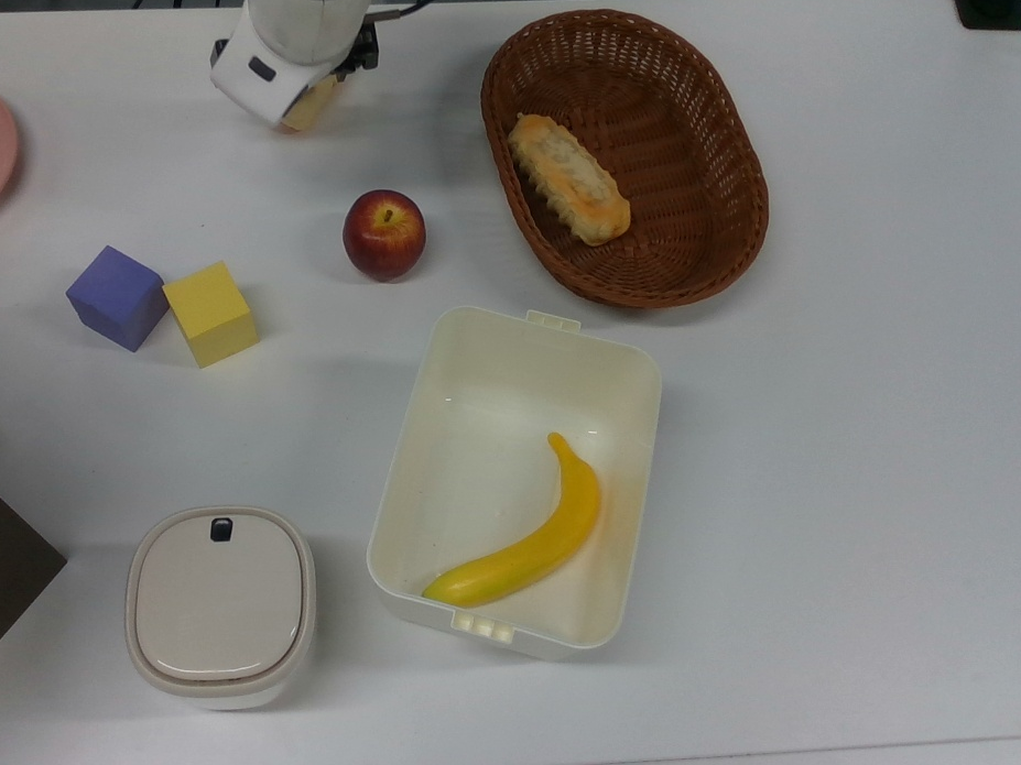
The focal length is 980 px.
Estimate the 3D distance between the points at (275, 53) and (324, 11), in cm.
11.3
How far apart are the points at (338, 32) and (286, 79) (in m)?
0.079
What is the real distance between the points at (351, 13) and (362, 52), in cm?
21.4
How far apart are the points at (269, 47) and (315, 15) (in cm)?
10.9
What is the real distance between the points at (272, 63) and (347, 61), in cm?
18.0
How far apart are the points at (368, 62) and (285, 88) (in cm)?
16.8
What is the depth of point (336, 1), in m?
0.640
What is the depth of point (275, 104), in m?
0.765
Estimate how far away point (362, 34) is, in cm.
86.9
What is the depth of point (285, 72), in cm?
75.7
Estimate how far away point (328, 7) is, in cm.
64.6
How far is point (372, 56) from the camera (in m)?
0.890
